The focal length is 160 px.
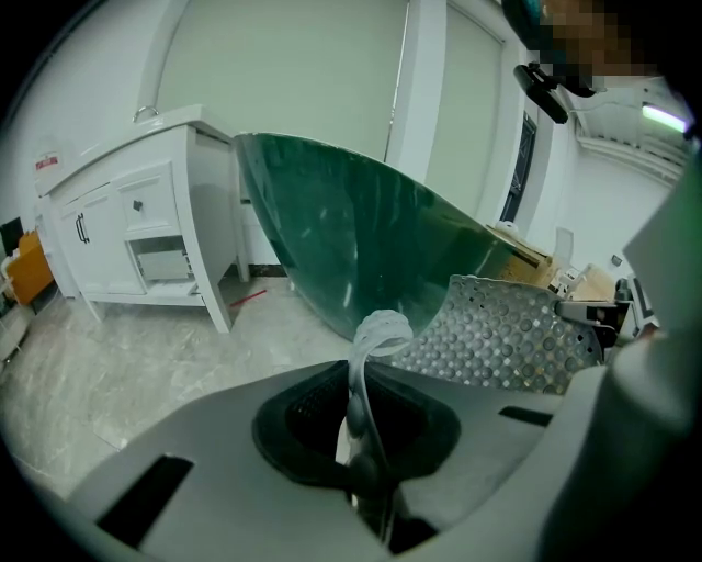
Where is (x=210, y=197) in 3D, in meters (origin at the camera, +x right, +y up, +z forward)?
(-0.470, 0.286, 0.424)

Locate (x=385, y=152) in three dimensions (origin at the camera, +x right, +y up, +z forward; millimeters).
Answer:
(243, 881, 942)

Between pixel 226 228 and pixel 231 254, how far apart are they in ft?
0.45

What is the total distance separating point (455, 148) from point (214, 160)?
5.181ft

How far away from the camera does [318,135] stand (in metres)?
0.80

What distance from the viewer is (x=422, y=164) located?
87.7cm

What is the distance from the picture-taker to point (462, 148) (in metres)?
0.98

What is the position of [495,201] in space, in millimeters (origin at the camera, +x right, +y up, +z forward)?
(1325, 734, 1133)

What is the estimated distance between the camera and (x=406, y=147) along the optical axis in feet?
2.66

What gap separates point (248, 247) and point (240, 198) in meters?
0.26

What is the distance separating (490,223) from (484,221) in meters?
0.07

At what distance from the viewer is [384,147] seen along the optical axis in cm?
92.4

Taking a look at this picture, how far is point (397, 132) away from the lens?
84.2 centimetres

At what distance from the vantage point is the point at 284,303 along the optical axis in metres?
0.56

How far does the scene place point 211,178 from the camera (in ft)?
1.39

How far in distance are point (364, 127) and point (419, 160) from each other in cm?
40.9

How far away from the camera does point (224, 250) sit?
0.59 meters
